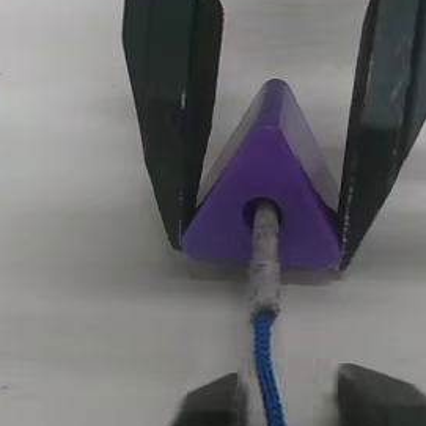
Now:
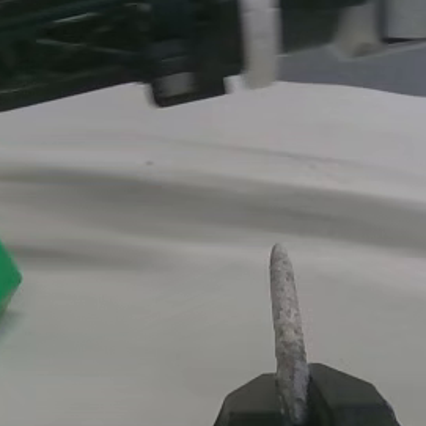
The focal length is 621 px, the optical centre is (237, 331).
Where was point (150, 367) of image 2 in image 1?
[106, 155]
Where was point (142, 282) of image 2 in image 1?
[100, 72]
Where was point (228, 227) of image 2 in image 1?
hidden
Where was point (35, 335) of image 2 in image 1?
out of view
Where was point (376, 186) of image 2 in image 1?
out of view
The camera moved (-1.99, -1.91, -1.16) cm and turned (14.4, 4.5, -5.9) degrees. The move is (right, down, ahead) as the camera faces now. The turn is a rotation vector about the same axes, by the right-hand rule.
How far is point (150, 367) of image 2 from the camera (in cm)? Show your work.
Same point in image 1: (106, 155)
Lens distortion: small
Without the rotation = (106, 155) rotated by (-14.4, -4.5, 5.9) degrees = (71, 299)
Shift in x = 71 - 150 = -79 px
Pixels from centre = 71 - 237 = -166 px
Depth = (focal length * move right - pixels from centre * move ahead) / shift = (621 * (-1.99) - (-166) * (-1.16)) / (-79) = (-1235.79 - 192.56) / (-79) = -1428.35 / (-79) = 18.1 cm
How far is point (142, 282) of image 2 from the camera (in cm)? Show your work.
Same point in image 1: (100, 72)
Lens distortion: small
Without the rotation = (100, 72) rotated by (-14.4, -4.5, 5.9) degrees = (78, 224)
Shift in x = 78 - 142 = -64 px
Pixels from centre = 78 - 237 = -159 px
Depth = (focal length * move right - pixels from centre * move ahead) / shift = (621 * (-1.99) - (-159) * (-1.16)) / (-64) = (-1235.79 - 184.44) / (-64) = -1420.23 / (-64) = 22.2 cm
